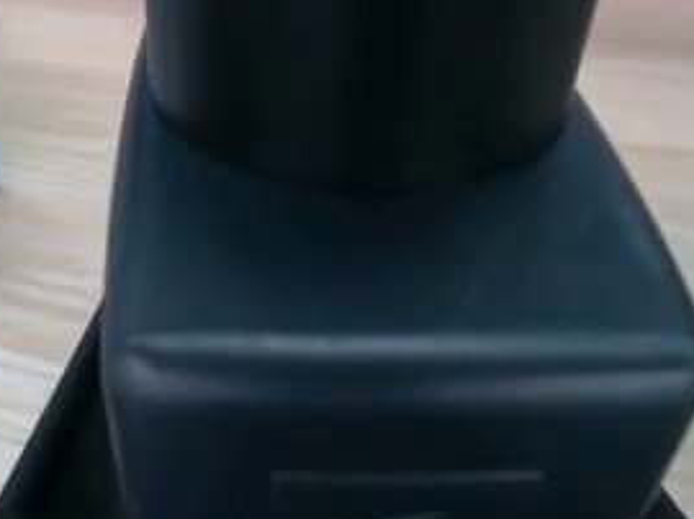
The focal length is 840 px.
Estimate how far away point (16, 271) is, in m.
0.288
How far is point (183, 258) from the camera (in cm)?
5.8
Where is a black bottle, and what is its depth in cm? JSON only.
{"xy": [407, 363], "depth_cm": 5.3}
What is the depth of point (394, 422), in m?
0.054
